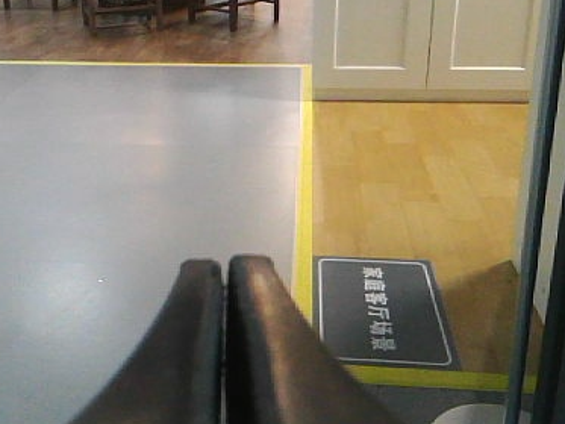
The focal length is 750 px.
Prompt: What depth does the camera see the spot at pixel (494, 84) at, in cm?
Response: Close to 328.8 cm.

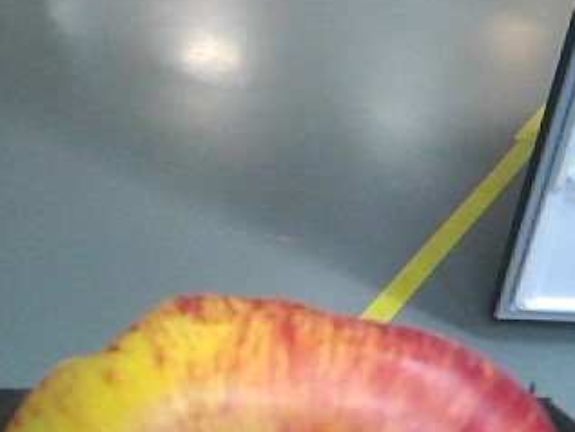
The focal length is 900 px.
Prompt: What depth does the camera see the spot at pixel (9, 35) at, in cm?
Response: Close to 272.7 cm.

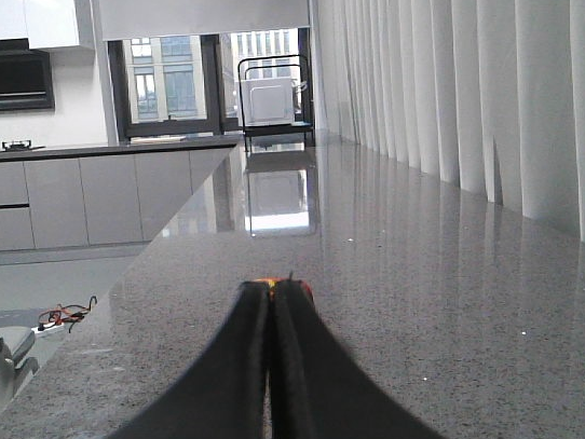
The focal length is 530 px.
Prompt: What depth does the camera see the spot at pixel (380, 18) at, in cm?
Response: Close to 183.9 cm.

